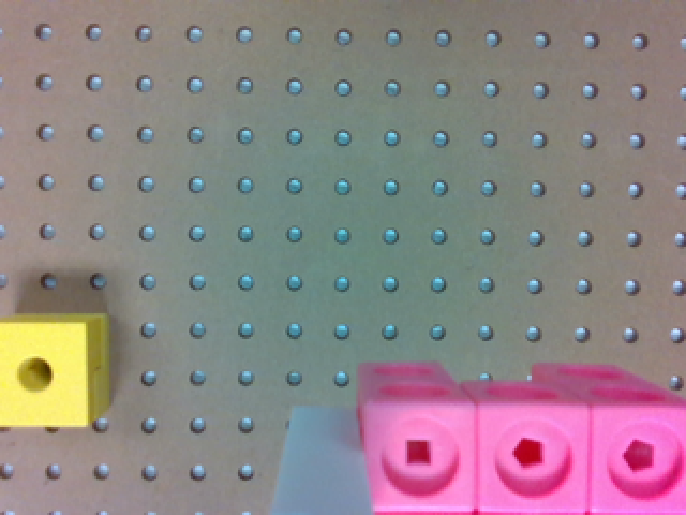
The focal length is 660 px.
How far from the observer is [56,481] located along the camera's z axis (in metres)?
0.348

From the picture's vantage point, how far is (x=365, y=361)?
34.7 cm

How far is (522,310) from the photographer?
0.347 meters

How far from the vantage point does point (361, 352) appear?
1.139 ft

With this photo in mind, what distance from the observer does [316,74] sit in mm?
338

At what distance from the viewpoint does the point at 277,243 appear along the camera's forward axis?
1.126ft

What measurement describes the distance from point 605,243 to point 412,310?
10.6cm

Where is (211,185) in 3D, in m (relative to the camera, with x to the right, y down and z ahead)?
(-0.069, -0.037, 0.341)

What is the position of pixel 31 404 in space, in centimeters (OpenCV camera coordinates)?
(-14.9, 7.0, 31.5)

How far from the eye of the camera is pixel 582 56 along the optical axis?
1.118 ft

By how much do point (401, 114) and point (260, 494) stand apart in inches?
8.38

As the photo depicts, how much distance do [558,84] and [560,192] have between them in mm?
55

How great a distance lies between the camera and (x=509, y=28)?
0.339 meters

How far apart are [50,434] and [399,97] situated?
25.2 cm

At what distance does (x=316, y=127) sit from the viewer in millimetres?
340

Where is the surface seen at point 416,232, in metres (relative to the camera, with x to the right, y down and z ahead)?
(0.038, -0.012, 0.344)

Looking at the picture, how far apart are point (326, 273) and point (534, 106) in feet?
0.453

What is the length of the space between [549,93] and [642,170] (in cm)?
6.3
